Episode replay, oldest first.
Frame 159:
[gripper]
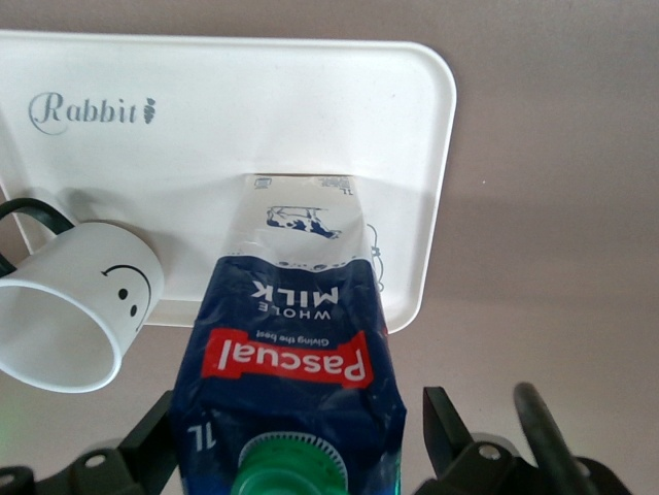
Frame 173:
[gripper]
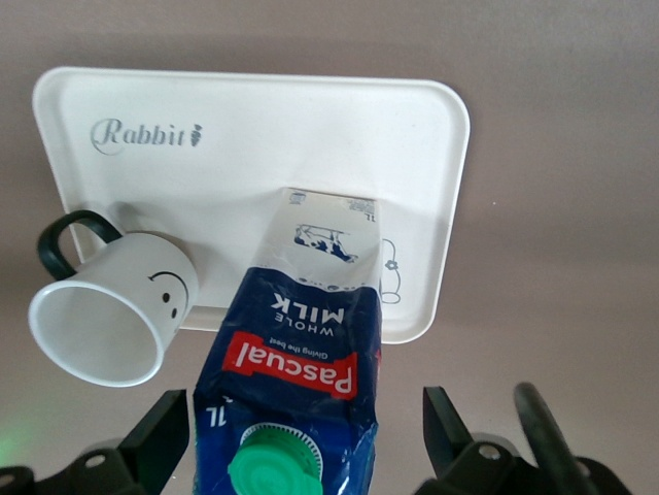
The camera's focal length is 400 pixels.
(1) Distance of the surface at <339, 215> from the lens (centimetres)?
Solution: 27.9
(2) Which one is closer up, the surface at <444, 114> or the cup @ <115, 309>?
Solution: surface at <444, 114>
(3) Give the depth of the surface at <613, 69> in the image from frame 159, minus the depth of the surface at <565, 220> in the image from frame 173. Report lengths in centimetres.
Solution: -6.9
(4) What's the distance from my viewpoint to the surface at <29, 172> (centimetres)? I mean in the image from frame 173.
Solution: 32.1
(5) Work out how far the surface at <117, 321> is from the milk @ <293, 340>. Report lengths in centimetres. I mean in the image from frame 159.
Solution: 16.6
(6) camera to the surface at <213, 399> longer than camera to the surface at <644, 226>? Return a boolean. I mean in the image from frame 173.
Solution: false
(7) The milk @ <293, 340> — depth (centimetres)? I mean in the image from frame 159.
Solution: 13.9
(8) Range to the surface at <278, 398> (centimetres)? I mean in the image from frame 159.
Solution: 11.9
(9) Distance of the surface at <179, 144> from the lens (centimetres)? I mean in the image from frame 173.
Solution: 29.7
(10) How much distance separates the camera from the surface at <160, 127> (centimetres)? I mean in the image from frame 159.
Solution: 26.4
